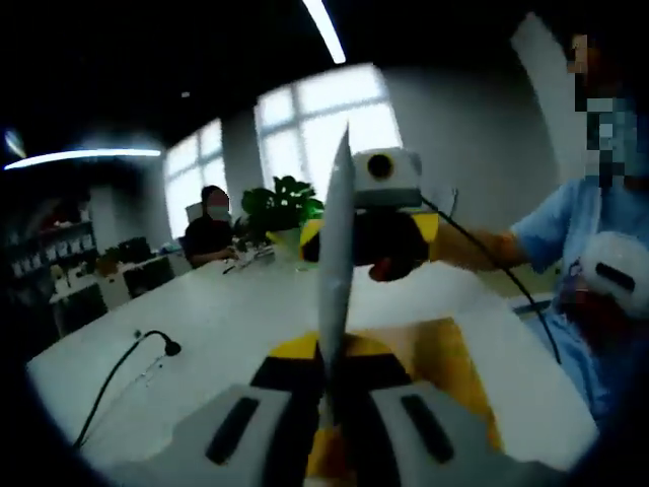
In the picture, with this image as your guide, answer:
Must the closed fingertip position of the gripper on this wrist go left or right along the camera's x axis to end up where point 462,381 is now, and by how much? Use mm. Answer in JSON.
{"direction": "right", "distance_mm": 126}

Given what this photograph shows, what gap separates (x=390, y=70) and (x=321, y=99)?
3.220 feet

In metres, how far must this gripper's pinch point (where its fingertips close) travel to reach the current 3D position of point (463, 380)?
0.15

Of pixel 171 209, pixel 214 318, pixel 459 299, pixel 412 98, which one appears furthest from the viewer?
pixel 171 209

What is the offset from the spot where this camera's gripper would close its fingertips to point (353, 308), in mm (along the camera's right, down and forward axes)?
(47, 79, 269)

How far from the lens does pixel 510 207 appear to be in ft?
6.24

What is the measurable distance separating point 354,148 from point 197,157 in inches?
101.75

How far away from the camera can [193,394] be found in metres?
0.18

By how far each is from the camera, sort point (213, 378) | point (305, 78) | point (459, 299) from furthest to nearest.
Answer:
point (305, 78) → point (459, 299) → point (213, 378)

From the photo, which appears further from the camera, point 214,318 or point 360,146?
point 360,146

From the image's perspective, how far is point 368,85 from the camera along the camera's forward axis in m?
2.07

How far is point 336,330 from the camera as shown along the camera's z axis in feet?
0.29

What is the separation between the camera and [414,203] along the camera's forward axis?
7.57 inches

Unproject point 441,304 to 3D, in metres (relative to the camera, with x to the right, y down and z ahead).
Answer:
(0.199, 0.113, 0.331)

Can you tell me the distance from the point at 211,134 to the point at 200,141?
0.922 feet

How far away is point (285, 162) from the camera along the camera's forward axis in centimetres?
255.1

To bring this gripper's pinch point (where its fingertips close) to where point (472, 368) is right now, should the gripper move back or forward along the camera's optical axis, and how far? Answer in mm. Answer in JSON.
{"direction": "forward", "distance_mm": 23}

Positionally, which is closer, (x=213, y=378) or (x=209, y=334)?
(x=213, y=378)

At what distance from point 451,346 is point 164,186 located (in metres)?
4.71

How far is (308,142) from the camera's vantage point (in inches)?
95.51

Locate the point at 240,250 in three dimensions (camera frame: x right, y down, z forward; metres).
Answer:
(-0.414, 0.039, 0.918)

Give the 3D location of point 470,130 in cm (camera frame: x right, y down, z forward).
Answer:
(165.3, -131.8, 185.3)

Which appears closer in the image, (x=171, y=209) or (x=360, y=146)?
(x=360, y=146)

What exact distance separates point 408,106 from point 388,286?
7.915ft

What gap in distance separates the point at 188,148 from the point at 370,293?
3956mm

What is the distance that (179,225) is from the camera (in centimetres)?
323.0

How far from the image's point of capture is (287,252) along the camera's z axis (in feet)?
2.51
